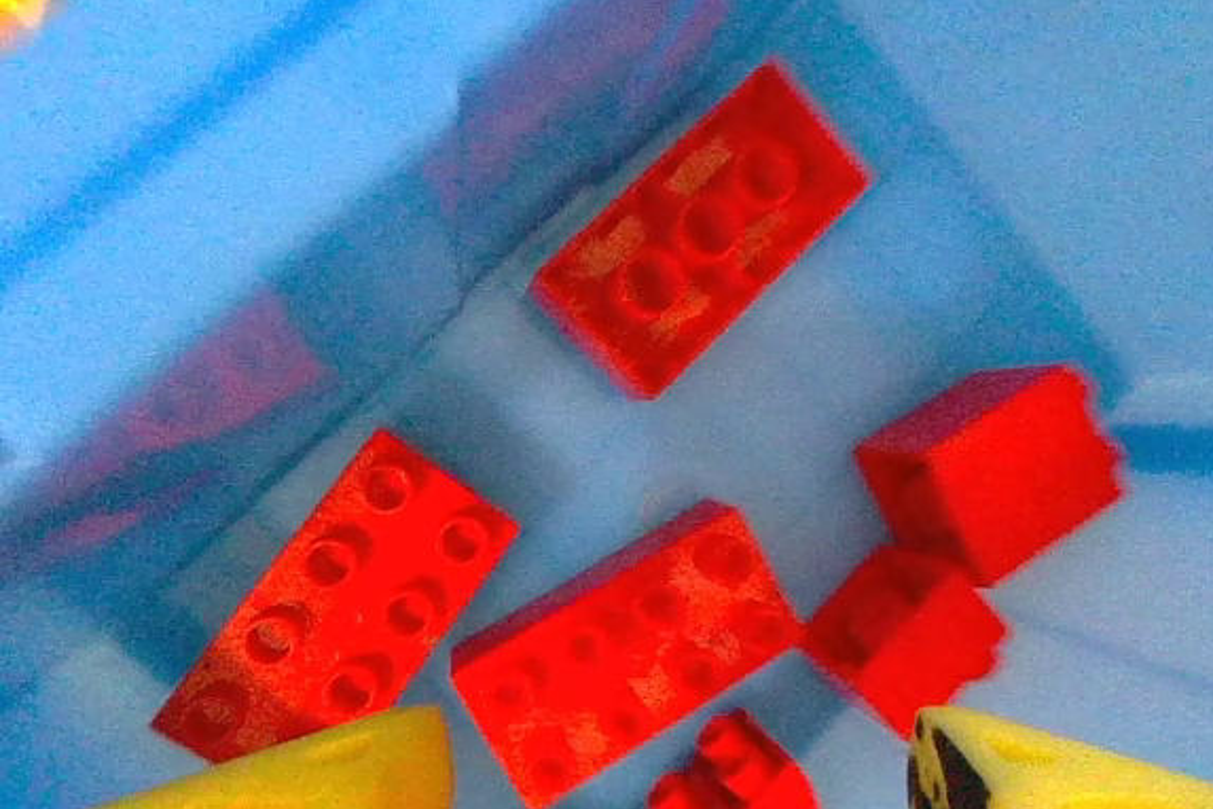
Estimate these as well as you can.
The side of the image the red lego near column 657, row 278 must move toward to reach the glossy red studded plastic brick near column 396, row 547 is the left.
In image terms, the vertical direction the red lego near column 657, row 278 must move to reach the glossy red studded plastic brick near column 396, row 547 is down.
